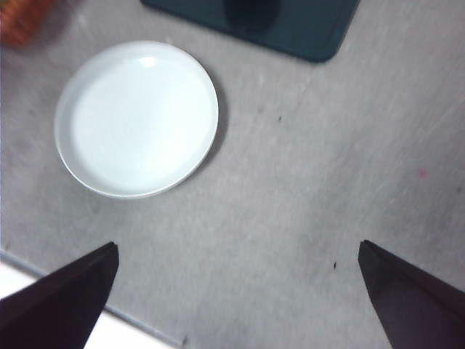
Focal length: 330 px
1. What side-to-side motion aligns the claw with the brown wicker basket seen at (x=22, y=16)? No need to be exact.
Left 259mm
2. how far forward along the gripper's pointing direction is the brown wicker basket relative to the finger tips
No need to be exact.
329mm
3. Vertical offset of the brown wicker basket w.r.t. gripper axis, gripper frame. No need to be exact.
Up 106mm
